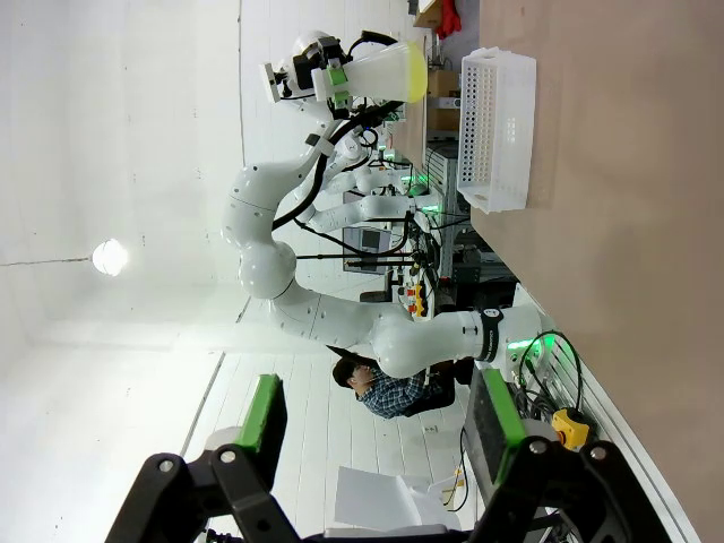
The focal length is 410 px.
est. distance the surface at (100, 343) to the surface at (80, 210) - 1.81 metres
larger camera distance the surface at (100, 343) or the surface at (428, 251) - the surface at (100, 343)
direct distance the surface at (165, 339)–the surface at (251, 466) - 4.46 metres
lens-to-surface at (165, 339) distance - 3.99 metres
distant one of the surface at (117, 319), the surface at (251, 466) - the surface at (117, 319)
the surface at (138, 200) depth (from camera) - 4.43 metres
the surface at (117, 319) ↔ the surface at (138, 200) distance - 1.47 metres
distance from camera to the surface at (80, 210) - 4.34 metres
